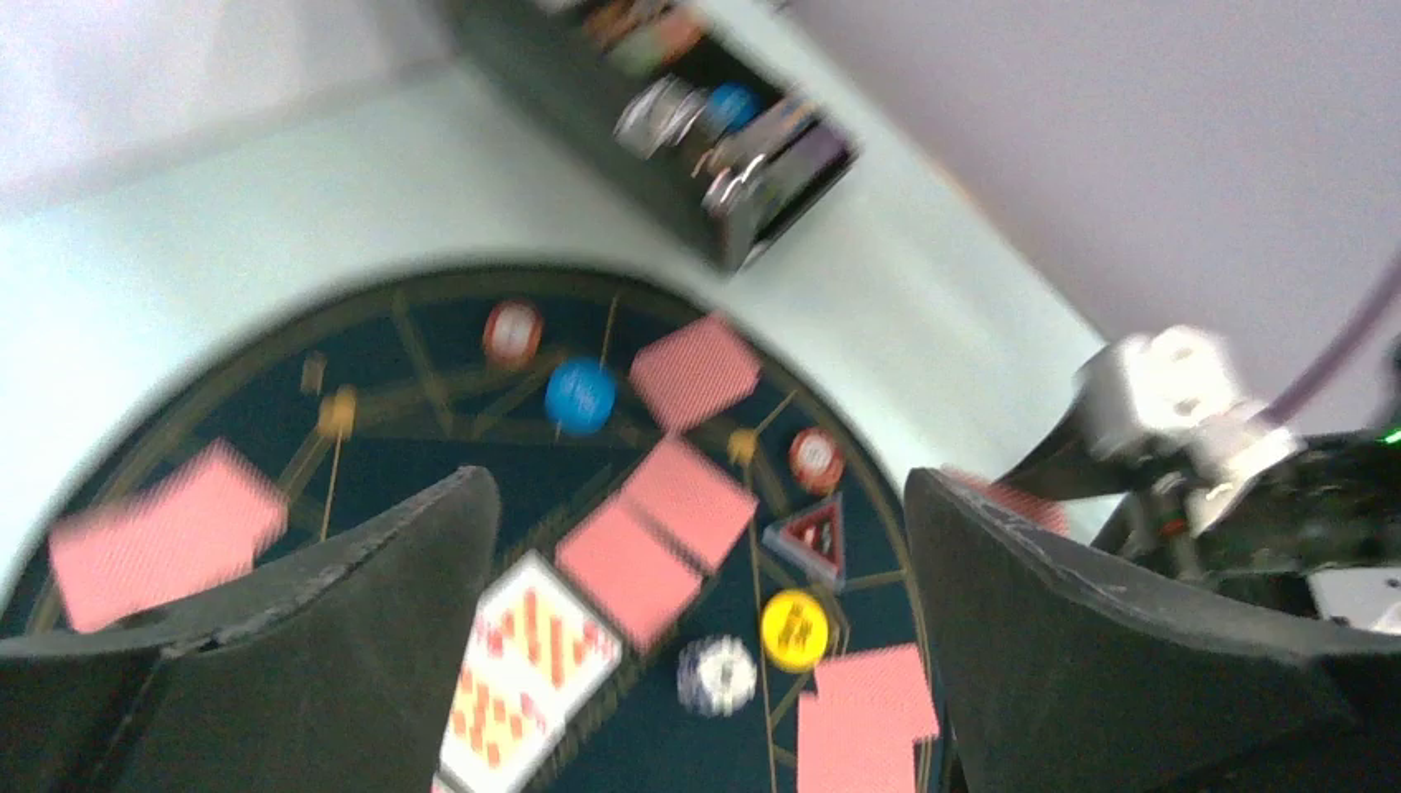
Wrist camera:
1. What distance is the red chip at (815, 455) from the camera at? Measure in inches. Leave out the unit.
22.5
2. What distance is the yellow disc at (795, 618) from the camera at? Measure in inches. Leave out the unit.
20.2
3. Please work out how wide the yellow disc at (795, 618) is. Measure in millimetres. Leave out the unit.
51
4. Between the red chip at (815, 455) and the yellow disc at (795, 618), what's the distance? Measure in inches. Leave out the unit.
5.1
